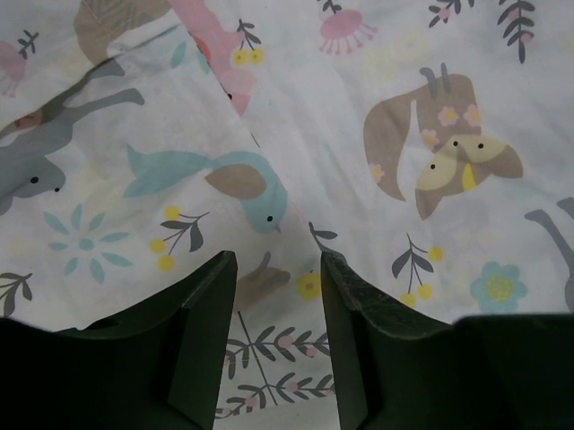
### Depth reading at the point at (495, 202) (centimetres)? Tell me briefly.
15.6 centimeters or so.

### Not the pixel distance, the real one: how far is the point at (143, 245) from the printed placemat near (359, 90) (centimetres)? Tell me briefly.
Straight line: 11.9 centimeters.

### Guess how far the printed placemat near (359, 90) is from the lens. I need it in centimetres. Tell me briefly.
14.9 centimeters or so.

